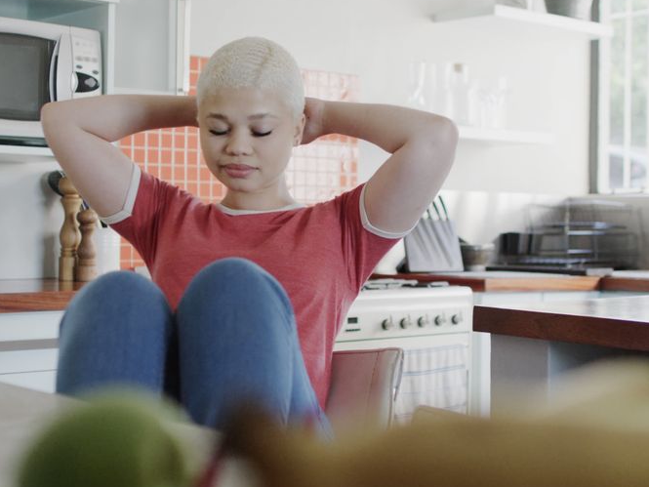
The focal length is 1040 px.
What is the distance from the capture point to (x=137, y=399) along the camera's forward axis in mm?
309

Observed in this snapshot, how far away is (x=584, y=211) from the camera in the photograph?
4927 millimetres

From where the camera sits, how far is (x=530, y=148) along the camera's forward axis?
484cm

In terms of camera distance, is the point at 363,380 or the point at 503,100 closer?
the point at 363,380

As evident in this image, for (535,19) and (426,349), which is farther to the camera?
(535,19)

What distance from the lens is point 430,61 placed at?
14.4 feet

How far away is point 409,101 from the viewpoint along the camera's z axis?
4223 mm

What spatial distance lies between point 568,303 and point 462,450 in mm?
1871

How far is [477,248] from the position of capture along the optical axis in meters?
4.34

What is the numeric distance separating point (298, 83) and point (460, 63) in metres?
2.67

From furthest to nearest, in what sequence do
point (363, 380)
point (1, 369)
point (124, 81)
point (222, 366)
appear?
point (124, 81) > point (1, 369) > point (363, 380) > point (222, 366)

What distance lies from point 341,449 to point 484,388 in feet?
11.7

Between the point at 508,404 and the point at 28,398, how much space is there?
0.67 metres

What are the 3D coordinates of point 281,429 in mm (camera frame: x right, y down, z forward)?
(-9, 39, 220)

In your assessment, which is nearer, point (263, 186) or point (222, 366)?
point (222, 366)

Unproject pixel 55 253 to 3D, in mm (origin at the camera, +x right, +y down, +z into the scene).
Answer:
(-868, 31, 3332)

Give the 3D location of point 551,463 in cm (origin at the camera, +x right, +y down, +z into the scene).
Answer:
(4, 4, 20)

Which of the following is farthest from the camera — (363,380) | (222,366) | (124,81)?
(124,81)

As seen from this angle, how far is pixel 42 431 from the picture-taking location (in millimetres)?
303

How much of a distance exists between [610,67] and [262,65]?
3.66 meters

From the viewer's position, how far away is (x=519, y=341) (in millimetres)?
1890

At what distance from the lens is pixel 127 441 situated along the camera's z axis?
0.29 metres

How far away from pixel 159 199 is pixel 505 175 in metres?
3.06
